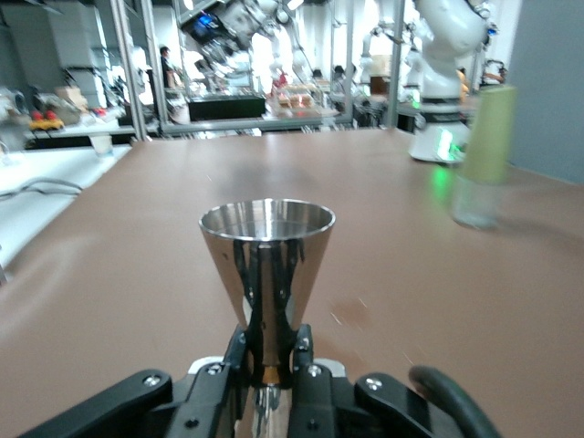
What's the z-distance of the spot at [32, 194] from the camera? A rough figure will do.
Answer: 89 centimeters
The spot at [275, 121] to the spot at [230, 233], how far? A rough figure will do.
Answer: 216 centimeters
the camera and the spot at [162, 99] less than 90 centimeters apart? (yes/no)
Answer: no
